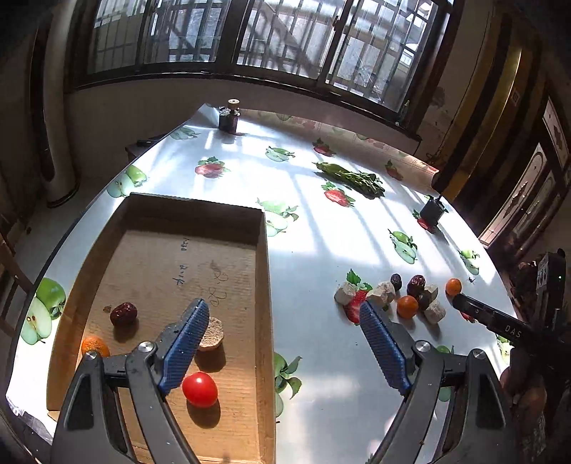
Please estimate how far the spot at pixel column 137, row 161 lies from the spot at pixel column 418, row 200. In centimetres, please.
Somewhere around 74.3 cm.

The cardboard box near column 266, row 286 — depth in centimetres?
Roughly 21.8 cm from the viewpoint.

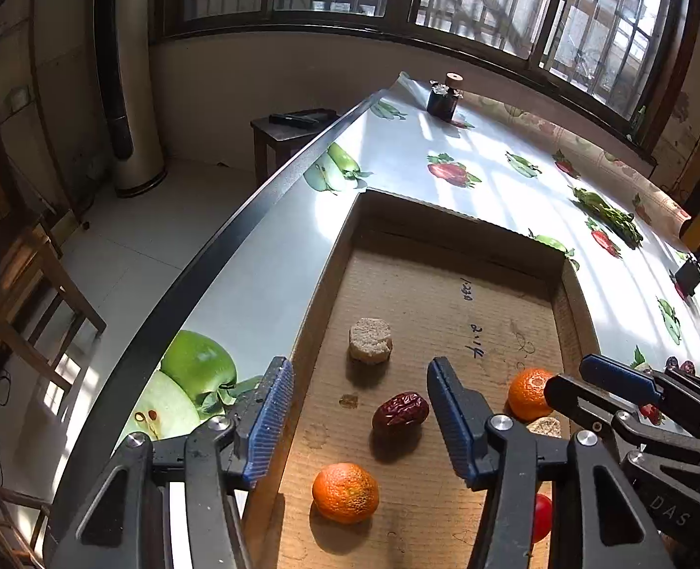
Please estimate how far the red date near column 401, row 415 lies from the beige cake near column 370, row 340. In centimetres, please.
Somewhere around 4.8 cm.

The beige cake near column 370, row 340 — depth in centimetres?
Roughly 17.4 cm from the viewpoint.

